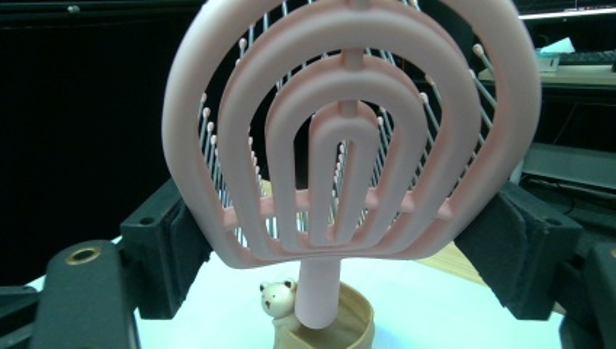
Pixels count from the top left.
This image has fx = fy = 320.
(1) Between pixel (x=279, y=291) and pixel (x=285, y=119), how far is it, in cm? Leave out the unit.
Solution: 19.3
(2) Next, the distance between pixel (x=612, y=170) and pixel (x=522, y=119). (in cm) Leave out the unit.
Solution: 166.9
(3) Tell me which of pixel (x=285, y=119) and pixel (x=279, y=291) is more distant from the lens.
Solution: pixel (x=279, y=291)
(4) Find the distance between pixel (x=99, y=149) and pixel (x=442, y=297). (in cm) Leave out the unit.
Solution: 98.7
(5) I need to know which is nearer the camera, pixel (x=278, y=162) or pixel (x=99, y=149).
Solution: pixel (x=278, y=162)
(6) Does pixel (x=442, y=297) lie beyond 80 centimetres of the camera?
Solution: no
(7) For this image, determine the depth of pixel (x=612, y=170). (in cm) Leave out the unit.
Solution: 125.1
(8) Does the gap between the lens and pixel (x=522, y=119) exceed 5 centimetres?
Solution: yes
